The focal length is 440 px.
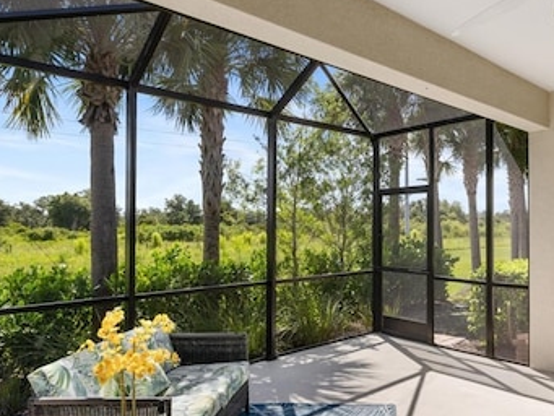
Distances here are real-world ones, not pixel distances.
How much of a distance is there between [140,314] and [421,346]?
10.3ft

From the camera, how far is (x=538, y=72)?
11.9 feet

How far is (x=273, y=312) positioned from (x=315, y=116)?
7.82 ft

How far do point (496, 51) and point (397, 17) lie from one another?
1.01m

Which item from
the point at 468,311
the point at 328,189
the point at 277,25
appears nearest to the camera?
the point at 277,25

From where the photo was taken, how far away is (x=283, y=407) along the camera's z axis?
139 inches

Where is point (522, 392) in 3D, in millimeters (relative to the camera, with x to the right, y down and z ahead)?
(2151, 1625, 3490)

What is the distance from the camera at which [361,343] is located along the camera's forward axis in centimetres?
533

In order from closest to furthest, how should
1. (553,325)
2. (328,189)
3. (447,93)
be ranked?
(447,93), (553,325), (328,189)

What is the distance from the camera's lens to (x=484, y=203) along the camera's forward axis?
458 centimetres

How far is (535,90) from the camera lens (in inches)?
156

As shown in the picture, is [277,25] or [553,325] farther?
[553,325]

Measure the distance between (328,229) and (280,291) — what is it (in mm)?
1057

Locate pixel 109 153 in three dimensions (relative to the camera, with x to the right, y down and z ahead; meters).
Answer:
(-1.44, -0.47, 4.37)

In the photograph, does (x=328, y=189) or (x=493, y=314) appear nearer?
(x=493, y=314)

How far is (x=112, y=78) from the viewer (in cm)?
412

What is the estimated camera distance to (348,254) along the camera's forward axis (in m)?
5.83

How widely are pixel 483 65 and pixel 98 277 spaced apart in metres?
3.81

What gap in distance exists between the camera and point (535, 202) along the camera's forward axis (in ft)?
13.8

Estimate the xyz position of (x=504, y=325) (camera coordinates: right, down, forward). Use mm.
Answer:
(2490, 1293, 4424)

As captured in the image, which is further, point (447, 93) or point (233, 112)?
point (233, 112)

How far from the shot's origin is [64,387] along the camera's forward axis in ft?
8.28

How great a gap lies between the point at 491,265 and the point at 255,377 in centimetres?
273
